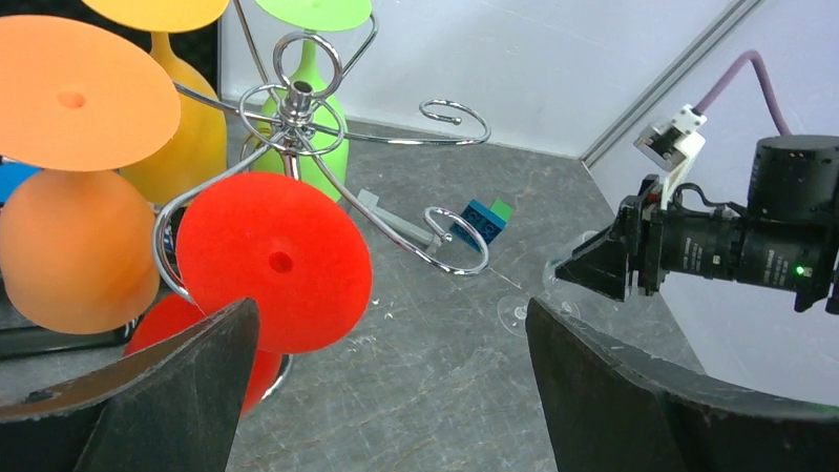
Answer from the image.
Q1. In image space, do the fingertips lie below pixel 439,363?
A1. No

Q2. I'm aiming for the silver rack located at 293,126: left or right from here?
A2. Left

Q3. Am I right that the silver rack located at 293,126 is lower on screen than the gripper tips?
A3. No

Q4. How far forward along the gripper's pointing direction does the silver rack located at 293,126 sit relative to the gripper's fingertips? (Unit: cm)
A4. 12.2 cm

